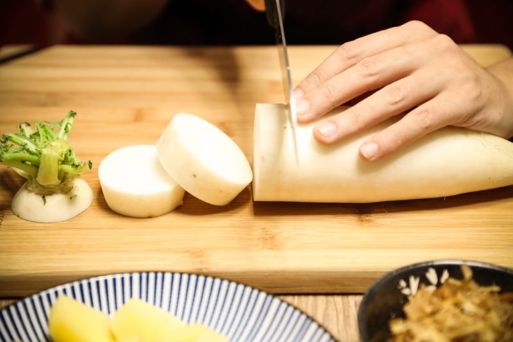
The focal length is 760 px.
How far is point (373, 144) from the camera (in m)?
0.461
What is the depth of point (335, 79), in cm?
47.6
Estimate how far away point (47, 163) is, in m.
0.449
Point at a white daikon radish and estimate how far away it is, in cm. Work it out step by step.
Pixel: (204, 160)
Edge pixels: (167, 128), (240, 192)
Size in pixels = √((240 - 167)² + (192 - 128)²) = 97 px
Physical size ≈ 6.0 cm
Distance from the camera = focal length · physical size / size in pixels = 760 · 6.0 / 97 = 47.0 cm
